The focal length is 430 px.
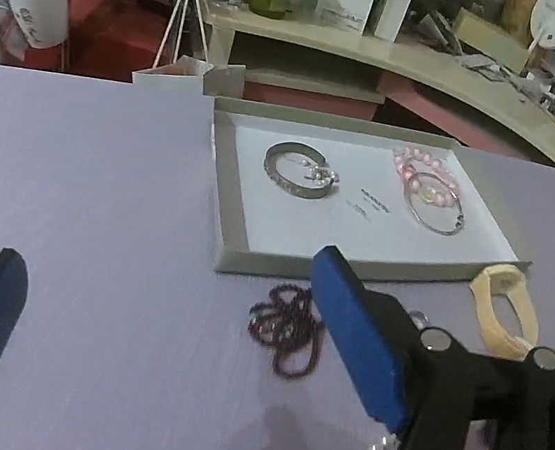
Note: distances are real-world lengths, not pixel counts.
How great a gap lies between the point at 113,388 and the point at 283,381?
9.6 cm

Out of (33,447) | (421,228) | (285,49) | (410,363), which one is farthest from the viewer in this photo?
(285,49)

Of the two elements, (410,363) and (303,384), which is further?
(303,384)

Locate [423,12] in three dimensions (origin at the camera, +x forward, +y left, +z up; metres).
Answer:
(0.942, -0.395, 0.500)

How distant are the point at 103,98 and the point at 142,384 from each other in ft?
0.948

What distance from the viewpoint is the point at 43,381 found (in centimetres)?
19.3

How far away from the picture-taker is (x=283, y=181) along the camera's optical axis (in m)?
0.362

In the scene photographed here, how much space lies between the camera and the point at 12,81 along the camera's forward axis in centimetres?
35.9

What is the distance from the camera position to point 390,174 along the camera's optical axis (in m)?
0.430

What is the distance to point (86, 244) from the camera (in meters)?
0.263

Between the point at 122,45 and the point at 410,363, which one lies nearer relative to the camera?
the point at 410,363

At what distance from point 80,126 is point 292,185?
19.5cm

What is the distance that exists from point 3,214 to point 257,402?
20.8 centimetres

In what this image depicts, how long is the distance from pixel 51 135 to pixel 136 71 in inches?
15.23

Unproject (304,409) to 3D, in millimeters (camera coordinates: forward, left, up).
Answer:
(234, -20, -107)

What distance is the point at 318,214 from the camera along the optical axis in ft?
1.167

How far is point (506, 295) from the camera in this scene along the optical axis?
352 mm

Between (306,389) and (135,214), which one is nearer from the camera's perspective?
(306,389)

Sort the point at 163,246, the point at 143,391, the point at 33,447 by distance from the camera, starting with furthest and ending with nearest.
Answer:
the point at 163,246
the point at 143,391
the point at 33,447

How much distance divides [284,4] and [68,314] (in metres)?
0.662

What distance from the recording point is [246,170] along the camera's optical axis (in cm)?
36.6

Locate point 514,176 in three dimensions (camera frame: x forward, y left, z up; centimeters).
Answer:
(52.7, -33.0, 4.8)

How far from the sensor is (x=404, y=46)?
84.5cm
